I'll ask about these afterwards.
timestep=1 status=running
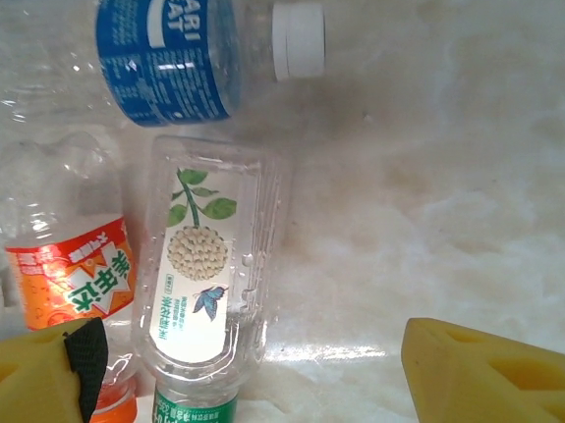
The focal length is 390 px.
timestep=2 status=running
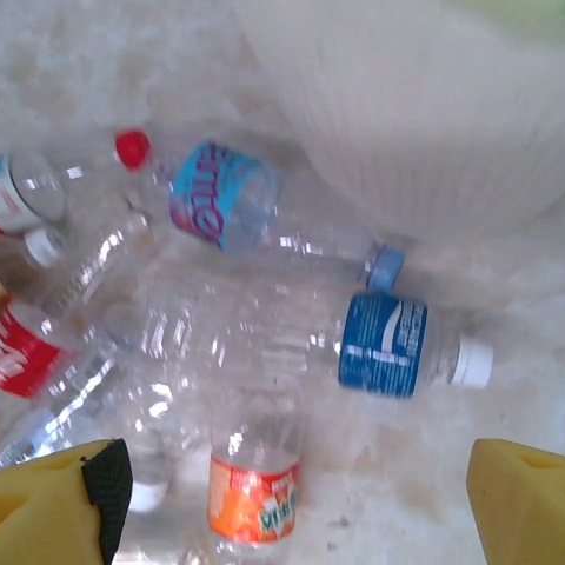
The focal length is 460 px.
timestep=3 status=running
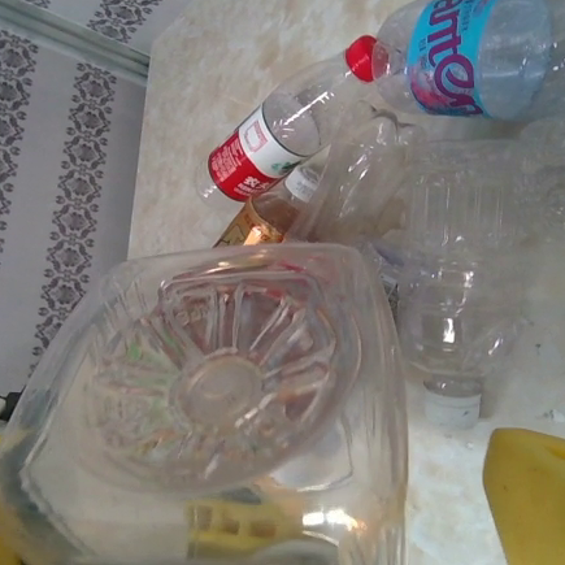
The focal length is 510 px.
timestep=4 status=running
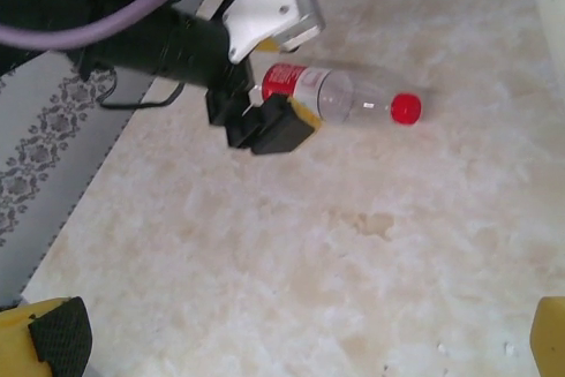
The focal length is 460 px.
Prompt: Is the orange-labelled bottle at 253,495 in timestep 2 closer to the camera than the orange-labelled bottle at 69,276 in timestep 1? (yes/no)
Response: No.

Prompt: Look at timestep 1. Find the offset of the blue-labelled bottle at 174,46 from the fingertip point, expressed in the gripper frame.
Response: 0.029 m to the left, 0.059 m up, 0.085 m forward.

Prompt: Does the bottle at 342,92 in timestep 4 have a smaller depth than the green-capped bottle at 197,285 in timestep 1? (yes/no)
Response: No.

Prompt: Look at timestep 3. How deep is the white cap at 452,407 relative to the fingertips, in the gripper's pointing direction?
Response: 0.167 m.

